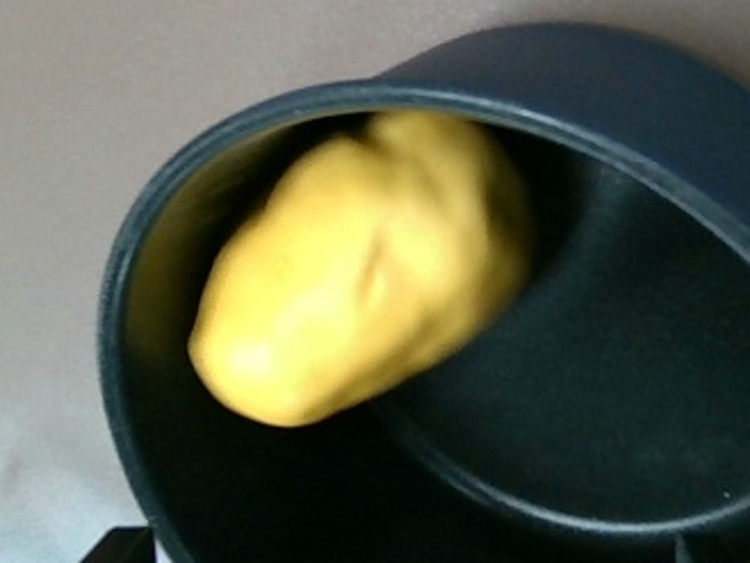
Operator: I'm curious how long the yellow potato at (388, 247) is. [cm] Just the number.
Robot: 8.3
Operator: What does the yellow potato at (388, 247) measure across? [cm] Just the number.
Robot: 5.3
